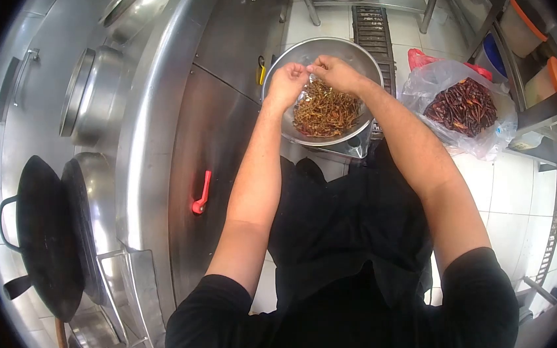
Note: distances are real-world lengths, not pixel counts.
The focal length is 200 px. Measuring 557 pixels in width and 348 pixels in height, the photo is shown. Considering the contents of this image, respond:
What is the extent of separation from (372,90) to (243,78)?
0.383 metres

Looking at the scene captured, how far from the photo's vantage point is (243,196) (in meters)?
0.373

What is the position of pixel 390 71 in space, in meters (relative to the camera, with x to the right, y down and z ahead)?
(0.539, -0.499, 0.784)

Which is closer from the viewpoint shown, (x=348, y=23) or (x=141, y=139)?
(x=141, y=139)

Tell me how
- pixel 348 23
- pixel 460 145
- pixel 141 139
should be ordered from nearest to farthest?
pixel 141 139 < pixel 460 145 < pixel 348 23

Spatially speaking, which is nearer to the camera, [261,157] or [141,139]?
[141,139]

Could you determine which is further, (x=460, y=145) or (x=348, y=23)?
(x=348, y=23)

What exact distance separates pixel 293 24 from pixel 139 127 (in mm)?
1127

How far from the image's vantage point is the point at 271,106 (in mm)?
401

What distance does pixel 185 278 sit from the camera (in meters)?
0.369

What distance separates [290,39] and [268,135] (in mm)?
910

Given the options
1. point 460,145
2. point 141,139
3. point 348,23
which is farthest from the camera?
point 348,23

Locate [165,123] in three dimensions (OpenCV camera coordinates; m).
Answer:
(-0.186, -0.083, 0.289)

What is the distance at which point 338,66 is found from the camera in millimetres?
370

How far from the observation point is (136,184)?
0.254m

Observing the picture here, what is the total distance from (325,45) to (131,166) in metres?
0.560

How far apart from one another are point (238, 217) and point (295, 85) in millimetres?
298

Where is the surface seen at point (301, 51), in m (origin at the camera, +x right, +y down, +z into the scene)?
(0.064, -0.361, 0.515)

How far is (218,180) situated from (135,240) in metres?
0.245

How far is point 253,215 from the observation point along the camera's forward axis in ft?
1.216

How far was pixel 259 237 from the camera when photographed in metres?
0.358

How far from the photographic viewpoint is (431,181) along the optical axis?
0.819 ft

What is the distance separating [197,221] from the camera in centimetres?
40.9
